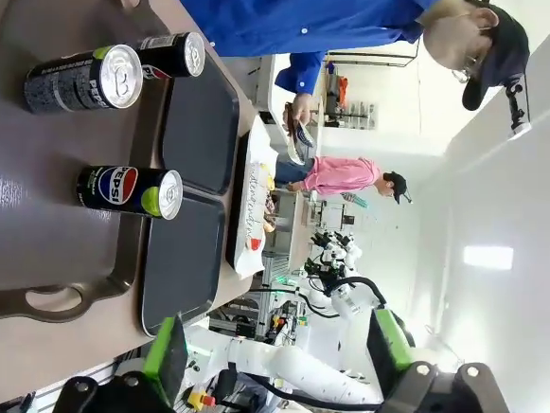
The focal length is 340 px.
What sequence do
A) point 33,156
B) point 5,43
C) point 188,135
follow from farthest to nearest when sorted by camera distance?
point 188,135 > point 33,156 > point 5,43

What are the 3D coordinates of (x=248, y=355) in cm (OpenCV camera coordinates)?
(-8.9, 51.3, 110.3)

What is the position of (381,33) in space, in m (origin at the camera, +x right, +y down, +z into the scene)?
(0.240, -0.383, 0.672)

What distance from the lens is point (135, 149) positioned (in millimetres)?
446

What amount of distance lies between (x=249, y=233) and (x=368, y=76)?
4.114 meters

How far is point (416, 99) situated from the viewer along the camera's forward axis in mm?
4248

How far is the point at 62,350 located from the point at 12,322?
0.090m

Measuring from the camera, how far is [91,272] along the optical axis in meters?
0.381

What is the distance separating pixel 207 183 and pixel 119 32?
40.5 centimetres

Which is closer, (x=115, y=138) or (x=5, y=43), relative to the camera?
(x=5, y=43)

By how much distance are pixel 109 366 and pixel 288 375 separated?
61.2 centimetres

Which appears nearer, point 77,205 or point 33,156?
point 33,156

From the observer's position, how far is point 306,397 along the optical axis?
103.8 centimetres

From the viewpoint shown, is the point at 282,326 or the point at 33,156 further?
the point at 282,326

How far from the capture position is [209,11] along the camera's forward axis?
639mm

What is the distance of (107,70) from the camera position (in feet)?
0.729

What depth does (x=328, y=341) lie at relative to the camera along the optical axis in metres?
4.200

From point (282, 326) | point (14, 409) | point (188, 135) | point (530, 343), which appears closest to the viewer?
point (14, 409)

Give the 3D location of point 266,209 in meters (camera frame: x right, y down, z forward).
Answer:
(-0.027, 0.010, 1.080)

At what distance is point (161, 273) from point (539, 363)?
10.939 feet

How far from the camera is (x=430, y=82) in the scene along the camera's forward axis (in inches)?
162.29

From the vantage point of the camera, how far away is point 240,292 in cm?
106.1

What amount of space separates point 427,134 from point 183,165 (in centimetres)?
441.2
